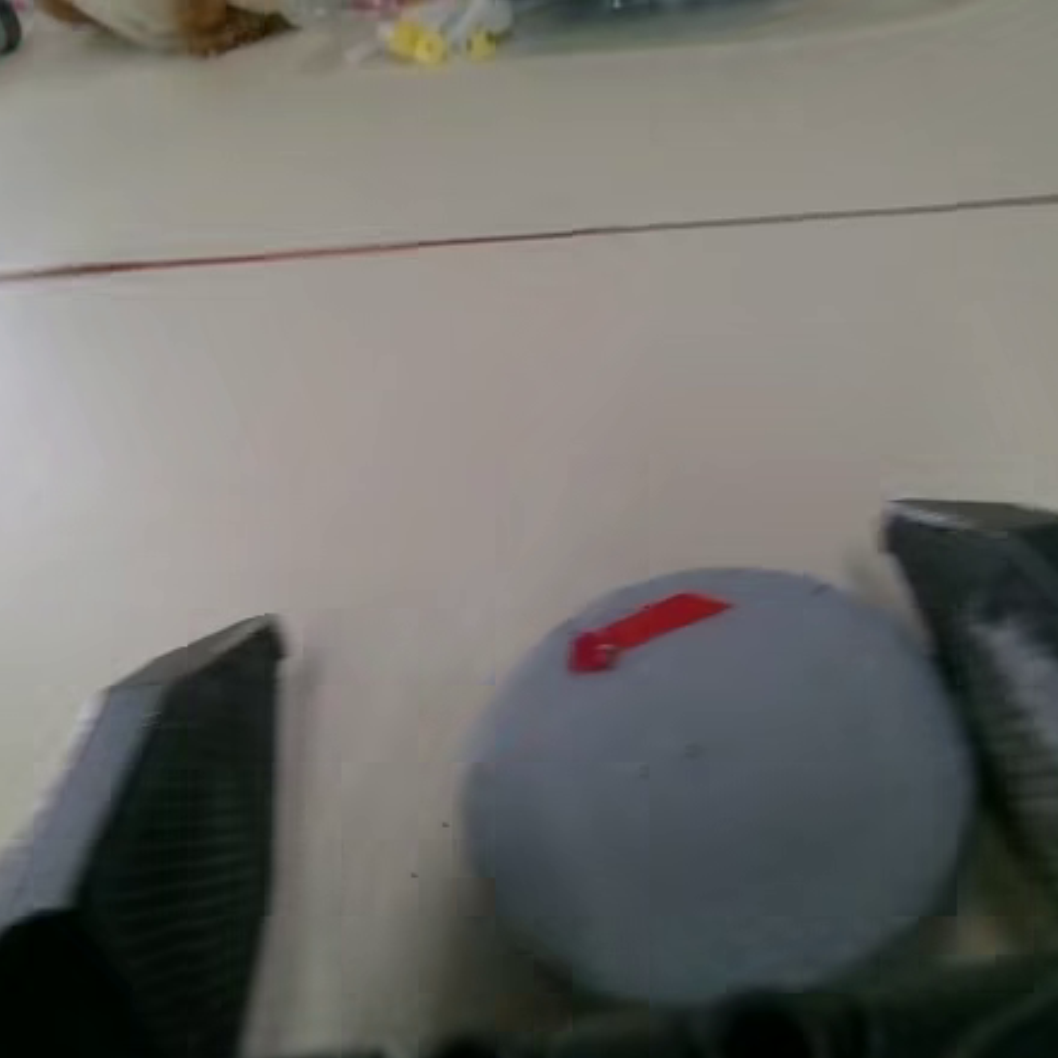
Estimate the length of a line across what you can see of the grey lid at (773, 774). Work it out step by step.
Real span ≈ 4.3 cm
Edges: (467, 820), (964, 746)
Apparent span = sqrt((964 - 467)^2 + (820 - 746)^2) = 502 px
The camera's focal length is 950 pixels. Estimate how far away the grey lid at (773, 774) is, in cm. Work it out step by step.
Depth = focal length * real span / apparent span = 950 * 4.3 / 502 = 8.1 cm
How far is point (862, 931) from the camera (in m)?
0.071
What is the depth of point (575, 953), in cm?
7.6
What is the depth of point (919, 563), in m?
0.092
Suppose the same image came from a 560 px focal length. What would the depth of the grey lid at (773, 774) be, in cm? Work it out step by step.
Depth = focal length * real span / apparent span = 560 * 4.3 / 502 = 4.8 cm
